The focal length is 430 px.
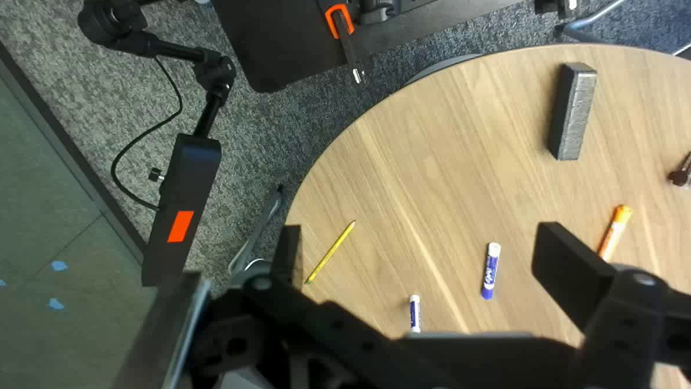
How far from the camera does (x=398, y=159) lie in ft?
2.334

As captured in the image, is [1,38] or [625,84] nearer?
[625,84]

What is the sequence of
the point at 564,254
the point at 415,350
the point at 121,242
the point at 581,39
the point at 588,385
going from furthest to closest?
1. the point at 121,242
2. the point at 581,39
3. the point at 564,254
4. the point at 415,350
5. the point at 588,385

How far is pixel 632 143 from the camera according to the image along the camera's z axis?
25.58 inches

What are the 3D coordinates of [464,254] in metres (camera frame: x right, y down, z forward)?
(0.218, 0.111, 0.787)

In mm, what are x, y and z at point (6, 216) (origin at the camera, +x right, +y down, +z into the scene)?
(-1355, 90, 1713)

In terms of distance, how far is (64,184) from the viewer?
1646mm

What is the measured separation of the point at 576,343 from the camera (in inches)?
33.78

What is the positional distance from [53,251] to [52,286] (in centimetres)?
20.4

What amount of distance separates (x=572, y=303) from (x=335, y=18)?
509 mm

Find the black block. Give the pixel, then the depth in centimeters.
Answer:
(573, 114), 60.0 centimeters

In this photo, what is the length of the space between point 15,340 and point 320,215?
83.53 inches

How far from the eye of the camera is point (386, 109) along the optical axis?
67.7 centimetres

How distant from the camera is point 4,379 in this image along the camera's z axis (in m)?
2.221

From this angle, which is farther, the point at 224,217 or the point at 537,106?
the point at 224,217

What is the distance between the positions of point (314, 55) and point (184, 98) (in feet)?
3.485

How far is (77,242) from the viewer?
177.3cm

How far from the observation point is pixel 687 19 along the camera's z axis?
1193 millimetres
